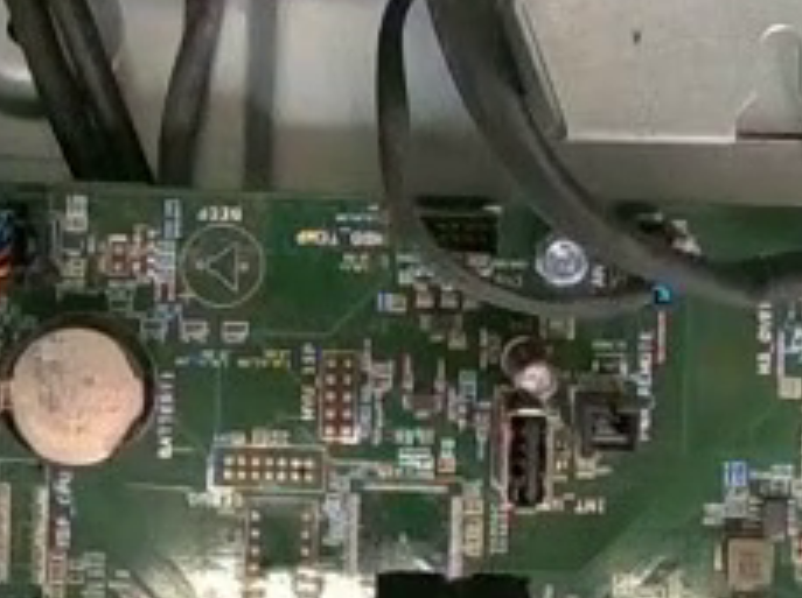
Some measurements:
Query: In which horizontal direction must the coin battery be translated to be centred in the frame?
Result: right
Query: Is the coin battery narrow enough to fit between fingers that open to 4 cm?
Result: yes
